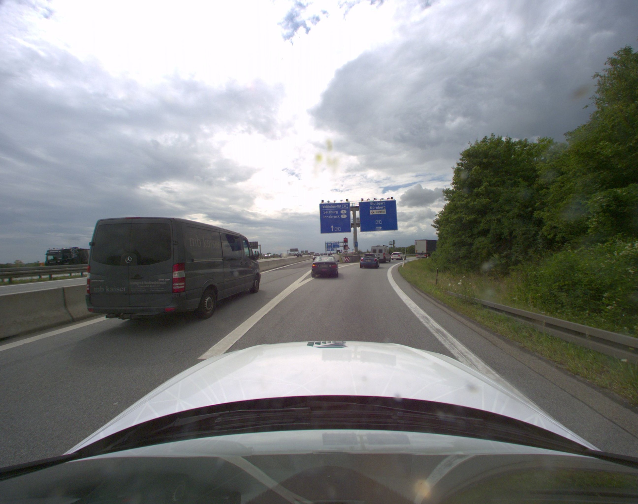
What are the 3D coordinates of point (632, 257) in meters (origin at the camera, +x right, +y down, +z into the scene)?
(6.94, 0.14, 5.36)

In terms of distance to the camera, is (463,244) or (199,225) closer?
(199,225)

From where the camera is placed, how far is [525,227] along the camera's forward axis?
11746mm

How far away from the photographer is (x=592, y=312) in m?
5.81

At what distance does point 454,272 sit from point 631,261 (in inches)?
369

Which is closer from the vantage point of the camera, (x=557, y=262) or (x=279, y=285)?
(x=557, y=262)

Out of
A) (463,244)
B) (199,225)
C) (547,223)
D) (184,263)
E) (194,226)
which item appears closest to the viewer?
(184,263)

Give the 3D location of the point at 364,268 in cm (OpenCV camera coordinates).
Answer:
(393, 169, 2279)

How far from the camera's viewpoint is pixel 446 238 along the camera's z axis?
20369 mm

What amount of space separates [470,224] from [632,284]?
11.3 metres

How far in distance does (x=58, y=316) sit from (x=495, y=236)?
1662 cm

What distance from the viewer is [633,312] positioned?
5370 millimetres

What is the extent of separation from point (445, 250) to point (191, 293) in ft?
59.2

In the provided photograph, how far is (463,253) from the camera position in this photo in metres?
15.3

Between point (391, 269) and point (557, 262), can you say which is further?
point (391, 269)

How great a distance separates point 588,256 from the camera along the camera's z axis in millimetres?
6419

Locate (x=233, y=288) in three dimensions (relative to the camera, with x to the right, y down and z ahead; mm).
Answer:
(-2687, 1107, 7137)

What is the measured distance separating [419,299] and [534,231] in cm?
847

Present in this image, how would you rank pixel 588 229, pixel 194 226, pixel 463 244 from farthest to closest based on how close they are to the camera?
pixel 463 244 → pixel 588 229 → pixel 194 226

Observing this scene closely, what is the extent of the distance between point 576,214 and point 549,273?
3.10 meters

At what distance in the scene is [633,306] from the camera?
5.35 m

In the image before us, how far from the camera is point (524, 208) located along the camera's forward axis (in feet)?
40.3

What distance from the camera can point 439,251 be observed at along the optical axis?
22866 mm
